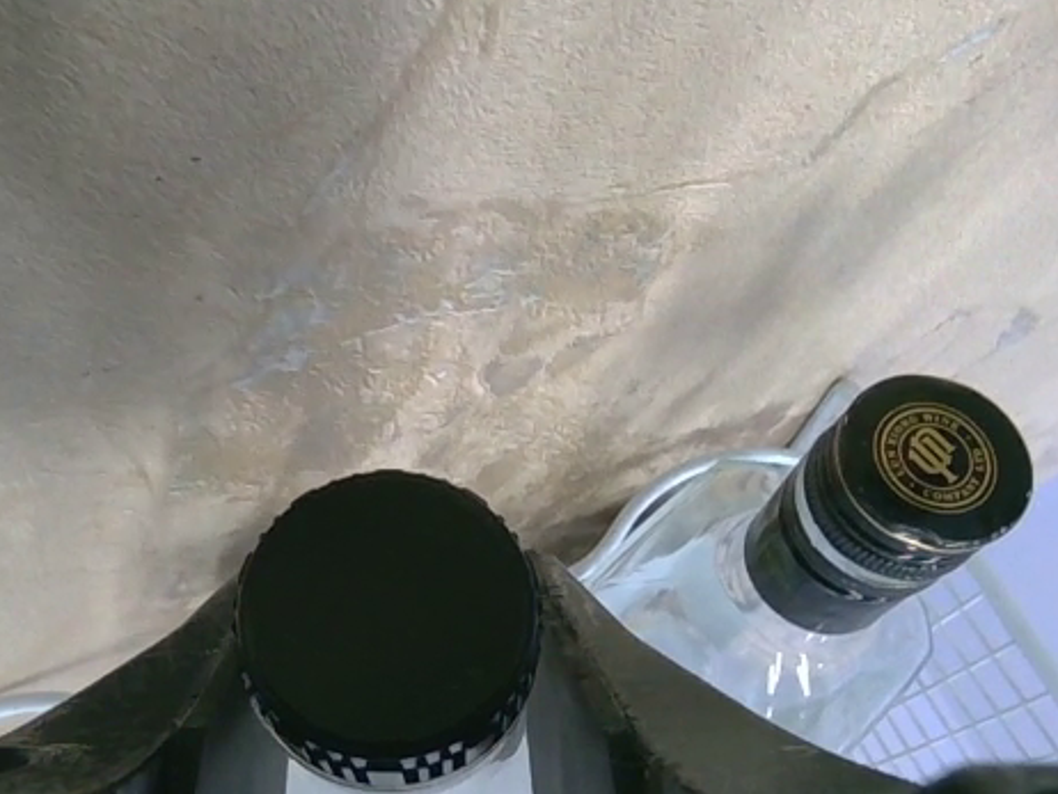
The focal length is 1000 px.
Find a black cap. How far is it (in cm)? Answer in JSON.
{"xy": [908, 488], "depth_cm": 14.8}
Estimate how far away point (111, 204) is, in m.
0.113
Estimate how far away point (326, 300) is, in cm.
14.4
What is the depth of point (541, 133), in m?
0.129
